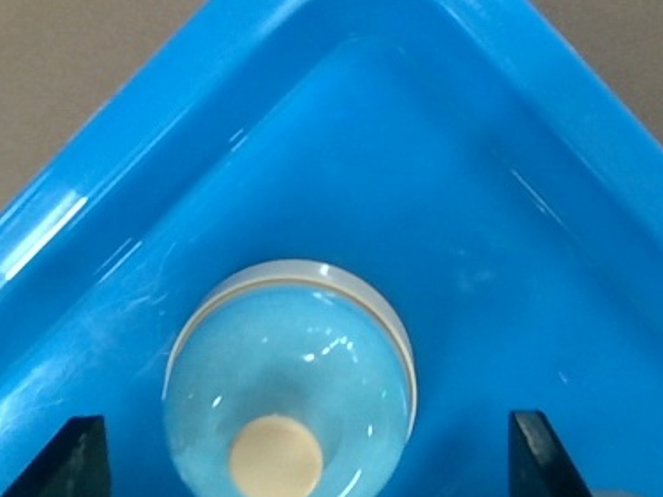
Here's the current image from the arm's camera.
* **camera-to-bell located at (291, 395) distance:** 14.9cm
* **in-plane offset from the tool axis to the bell located at (291, 395):** left 0.3cm and up 1.3cm
